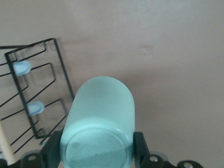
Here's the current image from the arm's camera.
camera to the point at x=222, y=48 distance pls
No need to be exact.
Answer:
Roughly 376 mm from the viewpoint.
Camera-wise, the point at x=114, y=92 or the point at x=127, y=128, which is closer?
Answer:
The point at x=127, y=128, I think.
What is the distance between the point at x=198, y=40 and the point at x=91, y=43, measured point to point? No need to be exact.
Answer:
Close to 227 mm.
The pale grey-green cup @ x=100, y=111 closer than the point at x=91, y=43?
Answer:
Yes.
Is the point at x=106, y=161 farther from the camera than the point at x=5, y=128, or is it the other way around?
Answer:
Probably the point at x=5, y=128.
